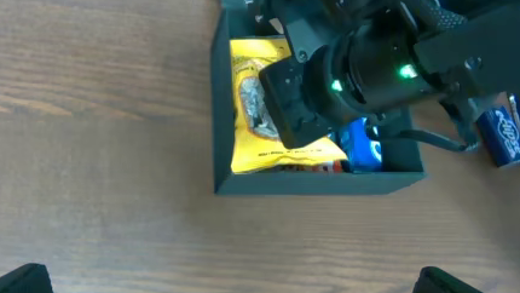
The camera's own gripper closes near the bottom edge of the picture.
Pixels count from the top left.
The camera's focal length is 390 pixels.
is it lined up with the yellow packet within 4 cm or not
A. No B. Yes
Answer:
A
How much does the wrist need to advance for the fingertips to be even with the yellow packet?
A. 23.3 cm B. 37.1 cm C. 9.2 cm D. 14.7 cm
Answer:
A
